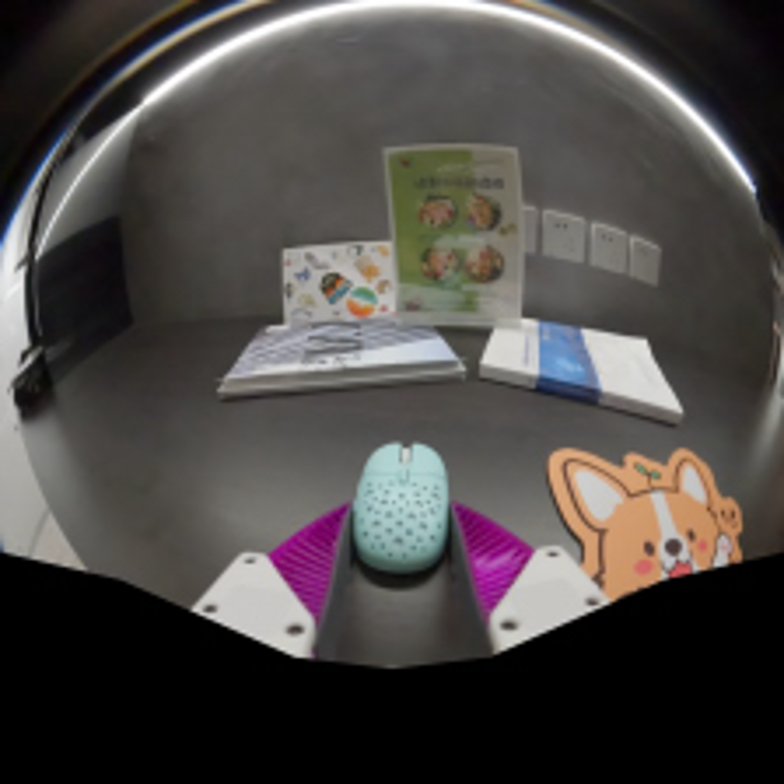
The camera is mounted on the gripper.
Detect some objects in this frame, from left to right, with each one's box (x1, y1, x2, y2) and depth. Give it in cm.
- striped book: [217, 318, 466, 399], 41.0 cm
- white patterned card: [284, 242, 396, 326], 52.7 cm
- green menu sign: [385, 144, 525, 326], 40.8 cm
- white blue paper stack: [480, 318, 682, 424], 36.7 cm
- white wall socket: [522, 206, 539, 256], 44.4 cm
- white wall socket: [542, 210, 584, 262], 44.2 cm
- white wall socket: [592, 224, 630, 273], 42.9 cm

